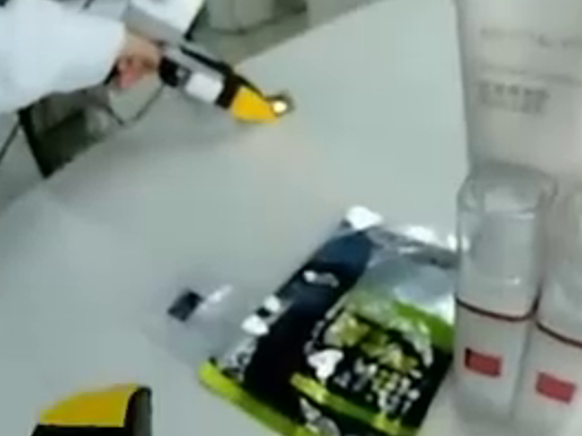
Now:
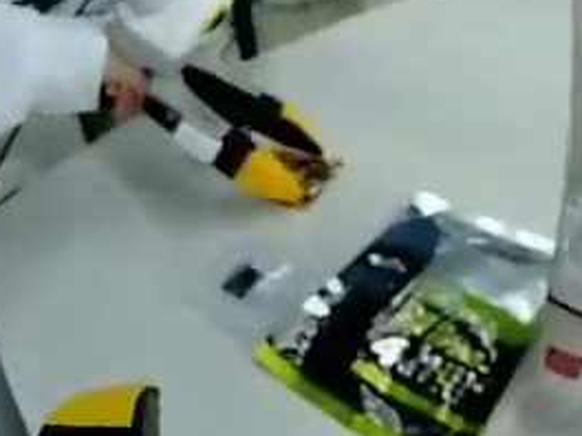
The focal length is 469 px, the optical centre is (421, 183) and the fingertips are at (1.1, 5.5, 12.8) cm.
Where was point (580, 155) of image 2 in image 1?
[474, 157]
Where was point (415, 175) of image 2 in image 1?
[354, 187]
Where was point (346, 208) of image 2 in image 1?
[284, 226]
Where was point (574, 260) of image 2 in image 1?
[473, 261]
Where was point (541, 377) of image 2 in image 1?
[464, 378]
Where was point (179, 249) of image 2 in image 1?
[128, 275]
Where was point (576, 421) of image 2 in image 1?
[507, 420]
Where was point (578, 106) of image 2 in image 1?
[469, 110]
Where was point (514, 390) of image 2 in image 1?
[446, 393]
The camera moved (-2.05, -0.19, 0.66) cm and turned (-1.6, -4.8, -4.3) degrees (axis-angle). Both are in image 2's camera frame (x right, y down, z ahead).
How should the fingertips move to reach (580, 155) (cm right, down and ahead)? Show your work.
Match in image 1: (474, 157)
Lens distortion: too large to triangulate
Depth by eye ≈ 15.0 cm
Right of the camera ≈ 5.3 cm
Down from the camera ≈ -1.0 cm
From the fingertips = (right, down, depth) - fingertips = (5.3, -1.0, 15.0) - (1.1, 5.5, 12.8) = (4.2, -6.5, 2.2) cm
Would the fingertips close on that exact spot? no
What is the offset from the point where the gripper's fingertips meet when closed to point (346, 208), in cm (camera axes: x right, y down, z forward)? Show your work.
Match in image 1: (284, 226)
Lens distortion: too large to triangulate
Depth by eye ≈ 31.6 cm
Right of the camera = (x - centre x) * depth / focal length = (346 - 421) * 31.6 / 469 = -5.1 cm
Down from the camera = (y - centre y) * depth / focal length = (208 - 183) * 31.6 / 469 = 1.7 cm
From the fingertips = (right, down, depth) - fingertips = (-5.1, 1.7, 31.6) - (1.1, 5.5, 12.8) = (-6.2, -3.8, 18.8) cm
Would the fingertips close on that exact spot? no
